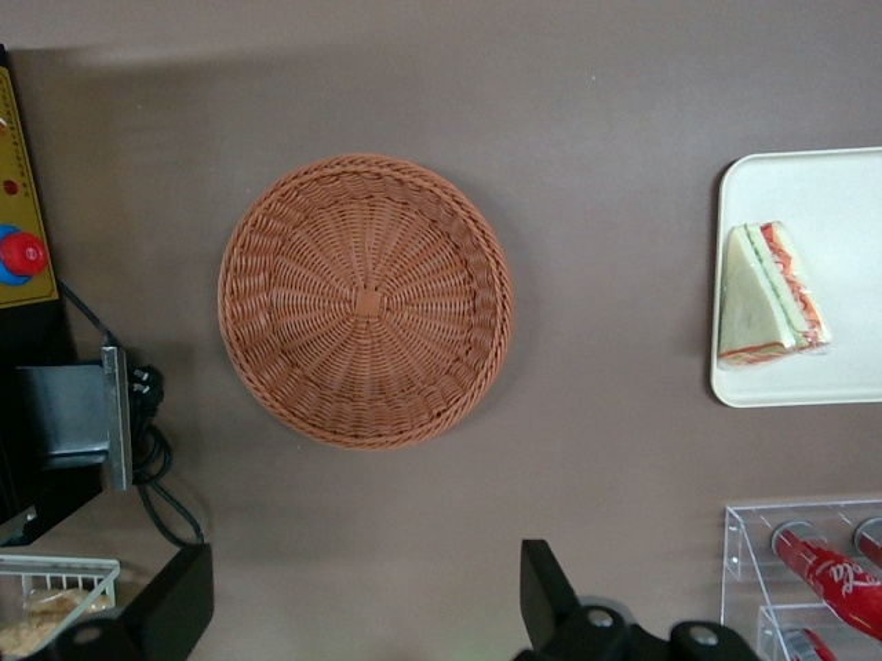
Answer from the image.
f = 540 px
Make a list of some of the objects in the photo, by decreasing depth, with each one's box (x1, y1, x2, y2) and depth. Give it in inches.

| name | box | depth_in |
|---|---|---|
| white plastic basket | [0, 555, 120, 649] | 25.8 |
| clear plastic bin | [721, 500, 882, 661] | 24.9 |
| packaged bread | [0, 588, 110, 660] | 24.6 |
| round wicker basket | [219, 154, 513, 449] | 22.3 |
| white tray | [711, 147, 882, 408] | 21.4 |
| sandwich | [718, 222, 831, 366] | 19.3 |

